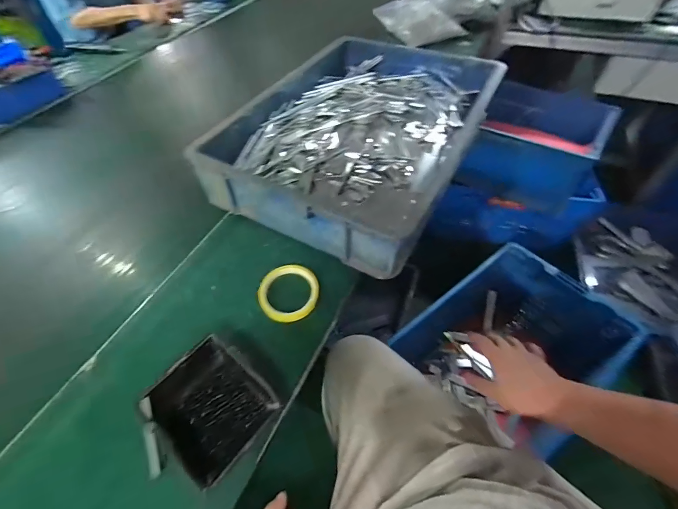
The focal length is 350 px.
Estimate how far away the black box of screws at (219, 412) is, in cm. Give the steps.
Opposite edges: (256, 371), (150, 477)
True span ≈ 17.9 cm
Span in the image = √((256 - 150)² + (477 - 371)²) = 150 px
Distance from the camera = focal length × true span / span in the image = 350 × 17.9 / 150 = 41.8 cm
